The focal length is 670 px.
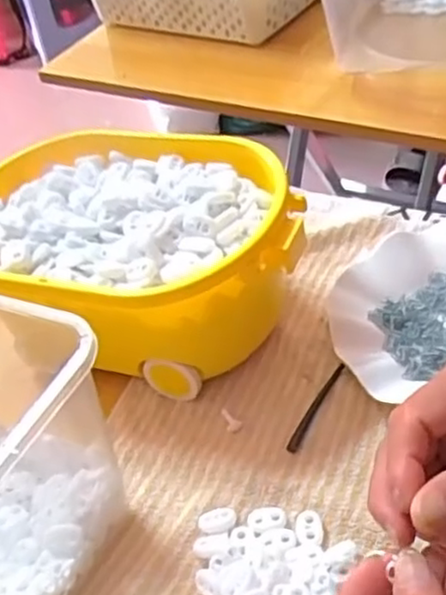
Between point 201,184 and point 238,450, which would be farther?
point 201,184

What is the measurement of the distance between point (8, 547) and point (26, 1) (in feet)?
6.763

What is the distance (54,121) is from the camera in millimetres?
2250

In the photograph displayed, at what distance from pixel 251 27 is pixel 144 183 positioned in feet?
1.420

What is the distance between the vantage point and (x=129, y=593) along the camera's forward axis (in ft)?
1.177

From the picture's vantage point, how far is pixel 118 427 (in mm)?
450

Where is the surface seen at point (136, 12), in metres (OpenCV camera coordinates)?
(-0.106, -0.348, 0.935)

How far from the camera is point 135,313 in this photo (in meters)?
0.402

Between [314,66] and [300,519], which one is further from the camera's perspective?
[314,66]

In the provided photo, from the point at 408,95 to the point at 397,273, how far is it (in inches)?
11.40

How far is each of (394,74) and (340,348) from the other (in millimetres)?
390

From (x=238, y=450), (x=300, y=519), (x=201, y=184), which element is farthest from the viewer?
(x=201, y=184)

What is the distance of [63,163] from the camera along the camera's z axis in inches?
21.27

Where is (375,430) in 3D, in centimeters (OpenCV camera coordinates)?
(9.6, 8.4, 40.9)

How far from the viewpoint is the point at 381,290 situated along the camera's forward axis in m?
0.490

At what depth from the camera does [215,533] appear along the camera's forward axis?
37.0 cm

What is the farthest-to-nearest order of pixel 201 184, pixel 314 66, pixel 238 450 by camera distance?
pixel 314 66 > pixel 201 184 > pixel 238 450

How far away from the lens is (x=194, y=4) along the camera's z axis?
0.869 meters

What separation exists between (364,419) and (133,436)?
0.153 metres

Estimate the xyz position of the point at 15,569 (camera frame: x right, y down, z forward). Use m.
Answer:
(-0.117, 0.153, 0.360)

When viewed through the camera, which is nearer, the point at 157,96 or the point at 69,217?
the point at 69,217

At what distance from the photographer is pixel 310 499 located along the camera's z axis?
380 mm

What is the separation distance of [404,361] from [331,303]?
0.066 metres
